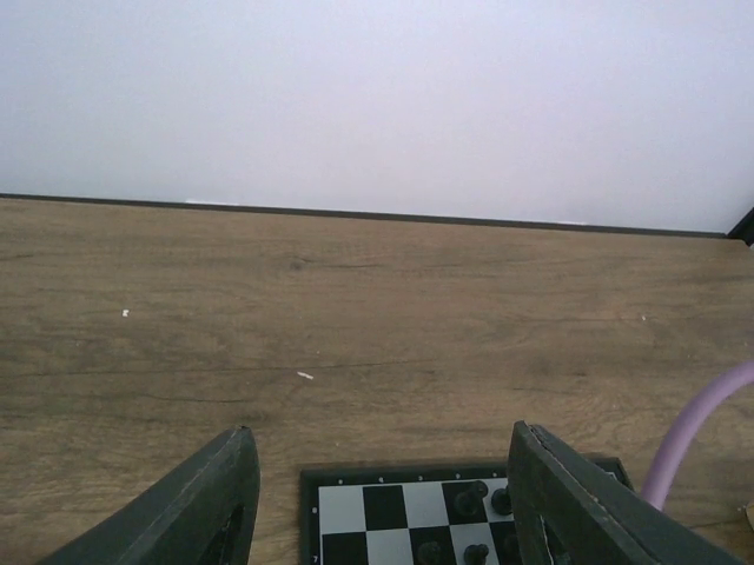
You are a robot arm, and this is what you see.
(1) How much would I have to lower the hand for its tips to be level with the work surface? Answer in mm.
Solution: 280 millimeters
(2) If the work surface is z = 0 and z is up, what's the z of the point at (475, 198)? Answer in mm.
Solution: 20 millimeters
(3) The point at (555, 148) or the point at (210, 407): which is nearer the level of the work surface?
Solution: the point at (210, 407)
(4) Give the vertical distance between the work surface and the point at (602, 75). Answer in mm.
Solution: 208 millimeters
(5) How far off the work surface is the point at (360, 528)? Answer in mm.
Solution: 16 millimeters
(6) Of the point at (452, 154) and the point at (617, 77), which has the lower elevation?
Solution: the point at (452, 154)
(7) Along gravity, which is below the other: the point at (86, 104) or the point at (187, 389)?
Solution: the point at (187, 389)
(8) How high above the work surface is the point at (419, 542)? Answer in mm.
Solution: 16 millimeters
